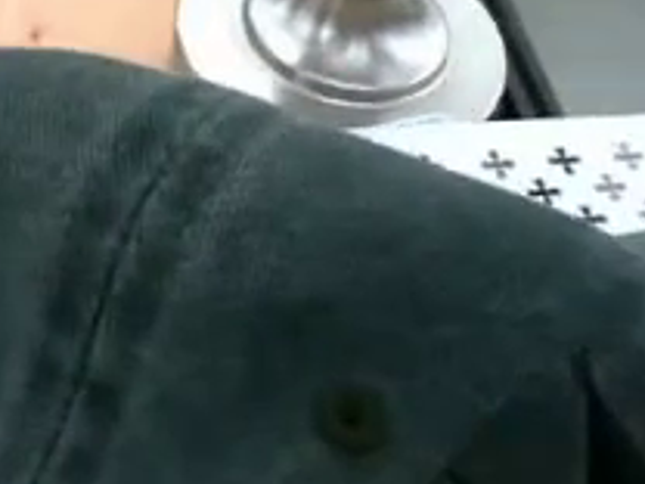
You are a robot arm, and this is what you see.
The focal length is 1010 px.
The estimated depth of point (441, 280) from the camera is 10.7cm.
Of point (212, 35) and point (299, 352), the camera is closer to point (299, 352).
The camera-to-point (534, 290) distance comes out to 10.4cm.
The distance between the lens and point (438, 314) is 10.7cm.
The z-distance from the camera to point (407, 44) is 36.2cm.
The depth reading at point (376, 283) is 10.9cm.
